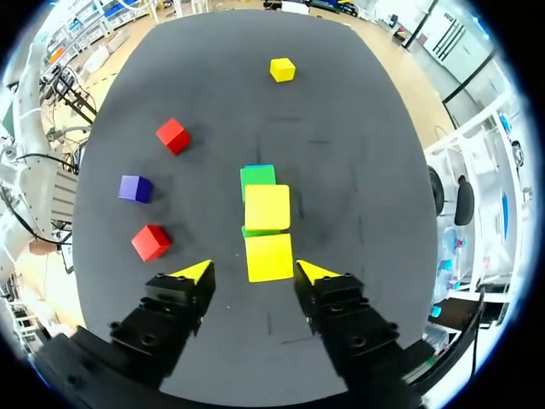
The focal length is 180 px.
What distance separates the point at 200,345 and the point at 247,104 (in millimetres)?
345

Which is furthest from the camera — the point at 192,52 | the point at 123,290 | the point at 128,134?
the point at 192,52

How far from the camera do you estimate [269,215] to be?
11.9 centimetres

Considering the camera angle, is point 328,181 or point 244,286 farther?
point 328,181

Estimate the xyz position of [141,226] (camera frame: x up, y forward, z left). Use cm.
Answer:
(-3.6, 19.5, 15.4)

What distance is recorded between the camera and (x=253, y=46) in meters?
0.271

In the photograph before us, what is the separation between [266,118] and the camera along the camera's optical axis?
0.768 feet

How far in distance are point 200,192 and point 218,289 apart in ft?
0.384

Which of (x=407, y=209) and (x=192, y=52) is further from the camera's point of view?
(x=192, y=52)

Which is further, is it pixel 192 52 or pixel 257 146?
pixel 192 52

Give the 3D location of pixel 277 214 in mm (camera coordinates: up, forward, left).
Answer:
(-10, 119, -11)

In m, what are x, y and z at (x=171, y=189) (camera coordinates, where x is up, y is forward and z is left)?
(0.011, 0.206, 0.111)

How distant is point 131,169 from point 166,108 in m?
0.108

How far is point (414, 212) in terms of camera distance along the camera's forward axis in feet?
0.730

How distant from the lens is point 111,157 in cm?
20.9

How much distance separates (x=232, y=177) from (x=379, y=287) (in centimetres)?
25.9

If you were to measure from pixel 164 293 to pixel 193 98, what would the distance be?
0.885 ft

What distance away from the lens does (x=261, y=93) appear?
0.798 ft

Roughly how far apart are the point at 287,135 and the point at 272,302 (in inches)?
8.36

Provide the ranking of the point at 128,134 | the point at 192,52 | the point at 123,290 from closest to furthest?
the point at 123,290 → the point at 128,134 → the point at 192,52

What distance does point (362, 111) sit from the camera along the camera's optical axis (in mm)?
252

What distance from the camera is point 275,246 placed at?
115 millimetres

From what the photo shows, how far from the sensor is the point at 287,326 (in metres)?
0.182
